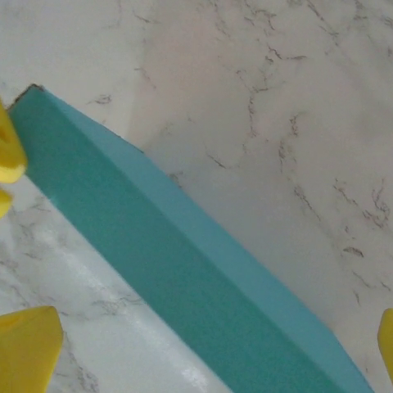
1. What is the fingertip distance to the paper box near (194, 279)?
31 mm.
